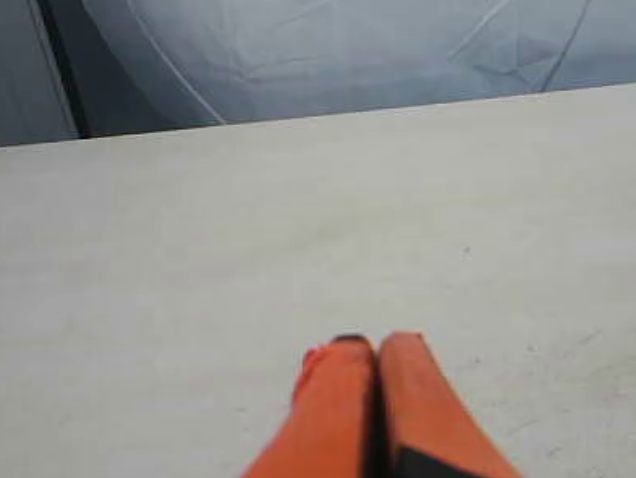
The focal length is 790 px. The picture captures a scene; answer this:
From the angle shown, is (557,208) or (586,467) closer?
(586,467)

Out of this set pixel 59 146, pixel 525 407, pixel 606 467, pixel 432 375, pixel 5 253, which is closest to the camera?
pixel 432 375

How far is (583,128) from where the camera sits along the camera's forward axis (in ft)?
2.005

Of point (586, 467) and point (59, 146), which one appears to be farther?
point (59, 146)

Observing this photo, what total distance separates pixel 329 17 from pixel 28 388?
416 millimetres

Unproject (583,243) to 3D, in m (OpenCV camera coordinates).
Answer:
(0.162, 0.003, 0.479)

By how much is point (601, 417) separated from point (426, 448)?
1.012ft

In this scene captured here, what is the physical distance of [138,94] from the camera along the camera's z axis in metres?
0.849

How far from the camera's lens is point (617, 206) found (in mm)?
509

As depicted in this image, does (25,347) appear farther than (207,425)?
Yes

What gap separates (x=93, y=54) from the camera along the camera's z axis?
1063 mm

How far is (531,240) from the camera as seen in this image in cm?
48.9

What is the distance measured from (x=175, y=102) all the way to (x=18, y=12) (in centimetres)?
35.4

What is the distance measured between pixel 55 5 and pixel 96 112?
0.501ft

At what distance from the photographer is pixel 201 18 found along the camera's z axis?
717mm

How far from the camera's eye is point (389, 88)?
736 mm

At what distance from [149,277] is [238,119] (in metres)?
0.298

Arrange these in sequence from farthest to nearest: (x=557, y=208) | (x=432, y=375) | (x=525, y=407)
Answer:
(x=557, y=208) → (x=525, y=407) → (x=432, y=375)

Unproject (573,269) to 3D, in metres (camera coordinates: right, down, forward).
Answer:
(0.149, 0.018, 0.459)

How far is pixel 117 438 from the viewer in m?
0.394

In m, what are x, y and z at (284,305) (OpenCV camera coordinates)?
(-0.019, 0.038, 0.466)

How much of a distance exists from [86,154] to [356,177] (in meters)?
0.238

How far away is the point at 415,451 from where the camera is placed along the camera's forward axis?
0.279ft
